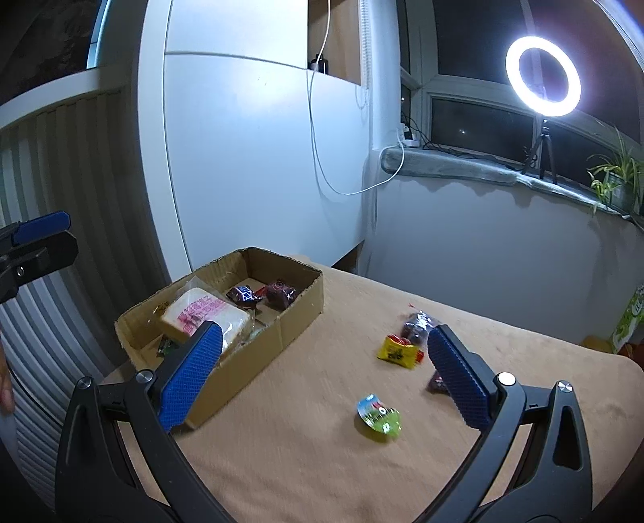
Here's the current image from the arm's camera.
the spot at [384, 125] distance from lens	0.759 m
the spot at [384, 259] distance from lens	0.868 m
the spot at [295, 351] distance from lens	0.290 m
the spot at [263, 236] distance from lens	0.461 m
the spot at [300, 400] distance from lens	0.228 m
